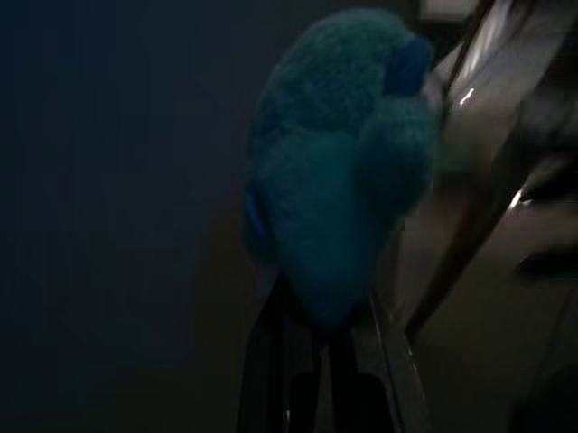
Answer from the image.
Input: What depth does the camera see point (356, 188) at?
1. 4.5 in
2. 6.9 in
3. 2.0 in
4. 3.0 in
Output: 4
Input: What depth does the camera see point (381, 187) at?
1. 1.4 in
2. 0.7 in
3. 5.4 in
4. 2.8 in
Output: 4
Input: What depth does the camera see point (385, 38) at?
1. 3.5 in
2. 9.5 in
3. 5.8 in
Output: 1
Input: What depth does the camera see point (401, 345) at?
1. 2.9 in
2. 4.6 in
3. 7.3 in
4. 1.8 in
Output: 1
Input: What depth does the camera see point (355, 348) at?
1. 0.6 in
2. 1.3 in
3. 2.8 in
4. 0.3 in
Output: 3
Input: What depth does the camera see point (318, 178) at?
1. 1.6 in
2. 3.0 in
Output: 2
